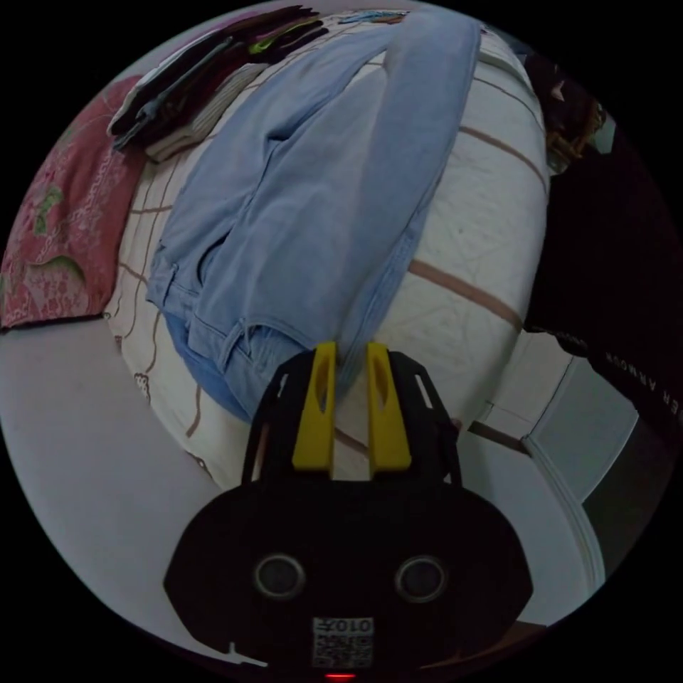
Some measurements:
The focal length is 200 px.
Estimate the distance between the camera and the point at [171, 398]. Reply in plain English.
I'd estimate 13.0 in.
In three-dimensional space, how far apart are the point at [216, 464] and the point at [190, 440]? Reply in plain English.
I get 3.3 in.
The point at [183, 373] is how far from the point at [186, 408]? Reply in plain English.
About 2.8 in apart.
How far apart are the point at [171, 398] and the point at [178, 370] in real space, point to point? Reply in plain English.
It's about 3.6 in.
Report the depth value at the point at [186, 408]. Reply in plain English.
Roughly 12.2 in from the viewpoint.
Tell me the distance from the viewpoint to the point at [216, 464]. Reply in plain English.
11.2 in, roughly.
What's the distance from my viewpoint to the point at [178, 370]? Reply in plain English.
11.9 in or so.
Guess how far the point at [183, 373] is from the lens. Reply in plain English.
I'd say 11.8 in.
